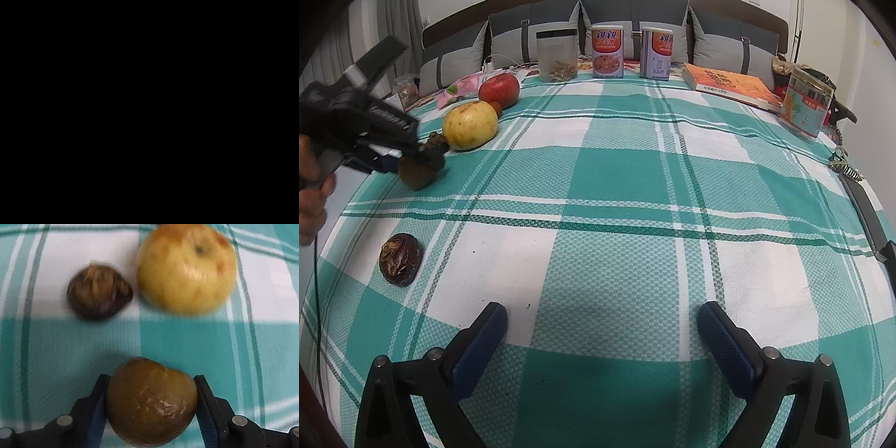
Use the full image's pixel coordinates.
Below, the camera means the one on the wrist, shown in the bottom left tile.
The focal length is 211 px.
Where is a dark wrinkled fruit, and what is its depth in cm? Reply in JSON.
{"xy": [98, 291], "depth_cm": 11.8}
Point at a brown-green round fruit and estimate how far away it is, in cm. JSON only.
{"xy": [151, 403], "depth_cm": 8.2}
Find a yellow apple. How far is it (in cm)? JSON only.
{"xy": [185, 268], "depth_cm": 10.7}
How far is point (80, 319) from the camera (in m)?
0.135
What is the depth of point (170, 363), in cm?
13.9
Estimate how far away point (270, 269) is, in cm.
18.7
